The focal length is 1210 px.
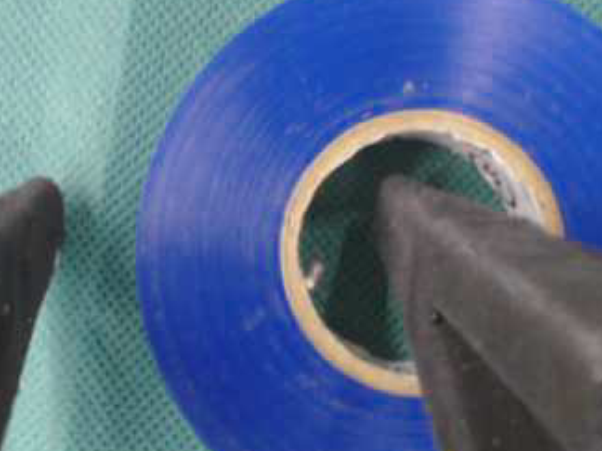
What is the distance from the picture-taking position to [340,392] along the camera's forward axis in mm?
157

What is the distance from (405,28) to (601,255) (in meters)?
0.050

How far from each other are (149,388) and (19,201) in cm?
4.6

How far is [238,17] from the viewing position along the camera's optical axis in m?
0.176

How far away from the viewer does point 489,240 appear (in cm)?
12.4

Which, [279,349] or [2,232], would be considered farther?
[279,349]

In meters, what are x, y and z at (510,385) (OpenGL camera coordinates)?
(0.019, -0.014, -0.112)

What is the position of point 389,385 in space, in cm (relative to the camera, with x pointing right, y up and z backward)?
(1.1, -2.1, -15.8)

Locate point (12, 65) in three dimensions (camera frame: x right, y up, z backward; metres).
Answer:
(-0.042, 0.023, -0.174)

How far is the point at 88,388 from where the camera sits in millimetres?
174

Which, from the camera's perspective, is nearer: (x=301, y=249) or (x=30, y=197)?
(x=30, y=197)

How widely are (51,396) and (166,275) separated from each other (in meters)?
0.031

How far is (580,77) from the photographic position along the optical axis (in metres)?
0.158

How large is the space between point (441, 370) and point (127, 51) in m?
0.071

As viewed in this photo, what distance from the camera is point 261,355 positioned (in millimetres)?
157

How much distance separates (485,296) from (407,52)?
0.167ft

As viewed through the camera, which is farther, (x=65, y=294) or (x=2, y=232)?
(x=65, y=294)

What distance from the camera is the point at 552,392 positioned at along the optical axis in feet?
0.328

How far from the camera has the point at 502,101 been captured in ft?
0.519

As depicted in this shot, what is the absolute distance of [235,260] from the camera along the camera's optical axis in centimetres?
15.7

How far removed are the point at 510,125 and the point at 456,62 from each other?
0.011m
